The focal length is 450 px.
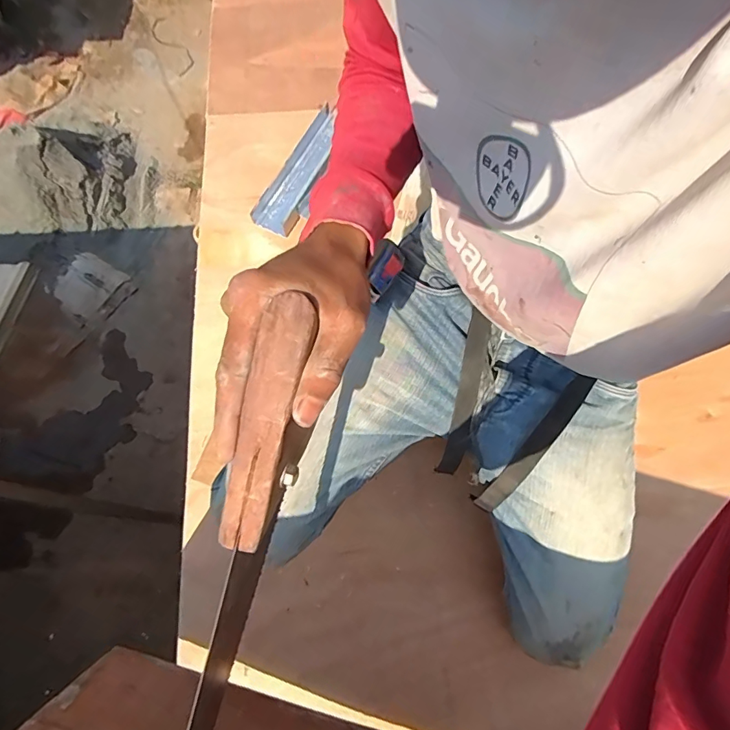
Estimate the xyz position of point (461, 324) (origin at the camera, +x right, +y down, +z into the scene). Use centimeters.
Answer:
(10.8, -4.5, 50.4)

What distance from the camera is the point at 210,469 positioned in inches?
27.54

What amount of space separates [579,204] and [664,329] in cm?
7.9

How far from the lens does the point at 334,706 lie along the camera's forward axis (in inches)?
23.81

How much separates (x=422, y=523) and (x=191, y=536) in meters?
0.354

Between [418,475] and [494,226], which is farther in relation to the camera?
[418,475]

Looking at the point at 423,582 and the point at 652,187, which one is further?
the point at 423,582

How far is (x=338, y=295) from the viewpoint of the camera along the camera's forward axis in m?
0.255

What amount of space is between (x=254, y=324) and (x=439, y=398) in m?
0.295

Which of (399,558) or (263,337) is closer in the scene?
(263,337)

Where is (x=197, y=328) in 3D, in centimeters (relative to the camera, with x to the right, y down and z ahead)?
(-29.4, -6.4, 78.8)

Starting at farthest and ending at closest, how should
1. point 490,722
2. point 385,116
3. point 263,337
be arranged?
point 490,722, point 385,116, point 263,337

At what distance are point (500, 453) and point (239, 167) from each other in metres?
0.769

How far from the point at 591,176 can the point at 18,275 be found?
1996mm

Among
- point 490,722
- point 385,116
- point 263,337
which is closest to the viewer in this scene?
point 263,337

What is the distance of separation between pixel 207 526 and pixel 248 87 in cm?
93.3

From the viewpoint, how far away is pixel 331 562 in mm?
672

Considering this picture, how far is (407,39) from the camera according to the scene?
10.83 inches

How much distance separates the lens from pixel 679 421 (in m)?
0.770

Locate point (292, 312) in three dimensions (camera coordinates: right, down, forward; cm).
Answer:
(-3.9, -2.8, 24.3)

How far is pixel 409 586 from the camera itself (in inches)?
25.96

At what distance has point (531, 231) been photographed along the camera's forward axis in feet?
0.942

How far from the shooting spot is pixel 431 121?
311 millimetres
